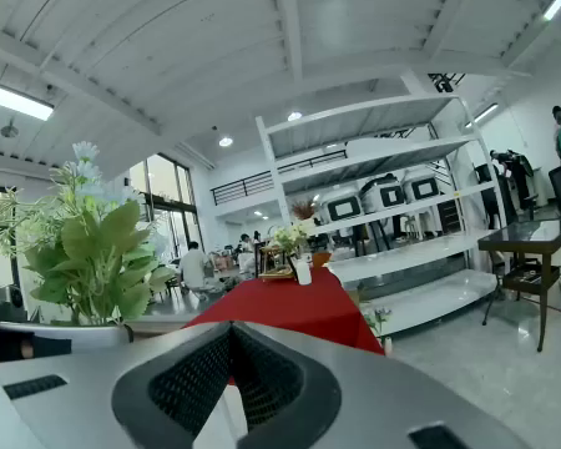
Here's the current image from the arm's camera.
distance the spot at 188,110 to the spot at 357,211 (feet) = 7.5
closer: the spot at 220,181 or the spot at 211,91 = spot at 211,91
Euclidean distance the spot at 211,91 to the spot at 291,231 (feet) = 6.7
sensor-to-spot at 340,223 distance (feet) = 4.5
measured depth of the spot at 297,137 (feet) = 5.5
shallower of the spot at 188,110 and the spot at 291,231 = spot at 291,231
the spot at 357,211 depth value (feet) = 4.8
